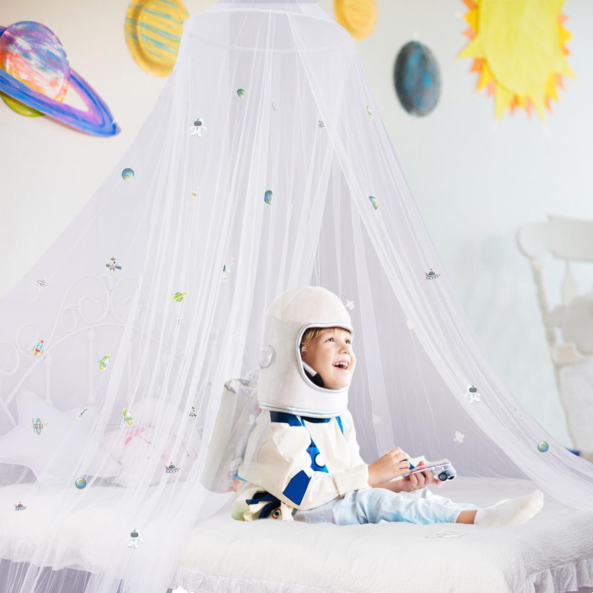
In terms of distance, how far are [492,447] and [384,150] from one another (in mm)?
1084

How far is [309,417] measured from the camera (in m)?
2.13

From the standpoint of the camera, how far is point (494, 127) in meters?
3.89

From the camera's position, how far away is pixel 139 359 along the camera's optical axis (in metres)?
2.24

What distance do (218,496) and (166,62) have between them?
2.15 meters

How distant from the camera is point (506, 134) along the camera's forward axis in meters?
3.87

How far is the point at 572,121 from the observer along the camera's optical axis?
150 inches

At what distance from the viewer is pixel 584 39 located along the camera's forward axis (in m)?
3.82

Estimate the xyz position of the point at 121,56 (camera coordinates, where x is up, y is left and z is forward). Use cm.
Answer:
(111, 81, 333)

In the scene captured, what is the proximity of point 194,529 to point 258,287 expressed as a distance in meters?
0.78

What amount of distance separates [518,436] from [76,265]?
158 cm

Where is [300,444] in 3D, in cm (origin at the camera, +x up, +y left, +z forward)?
(-42, -1, 203)

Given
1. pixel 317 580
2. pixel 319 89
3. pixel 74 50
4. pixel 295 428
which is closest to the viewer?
pixel 317 580

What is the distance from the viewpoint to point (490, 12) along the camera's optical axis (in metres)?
3.98

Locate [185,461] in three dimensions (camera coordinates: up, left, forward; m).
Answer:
(-0.50, 0.34, 2.17)

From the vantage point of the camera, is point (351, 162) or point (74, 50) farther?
point (74, 50)

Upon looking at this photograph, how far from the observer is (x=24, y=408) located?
2668mm

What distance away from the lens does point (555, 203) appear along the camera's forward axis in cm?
378

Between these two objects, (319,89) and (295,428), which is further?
(319,89)

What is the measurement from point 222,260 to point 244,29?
0.84 metres

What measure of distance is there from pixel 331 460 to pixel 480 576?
65cm

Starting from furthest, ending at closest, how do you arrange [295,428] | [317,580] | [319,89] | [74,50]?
[74,50]
[319,89]
[295,428]
[317,580]

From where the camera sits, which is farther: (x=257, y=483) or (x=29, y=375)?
(x=29, y=375)
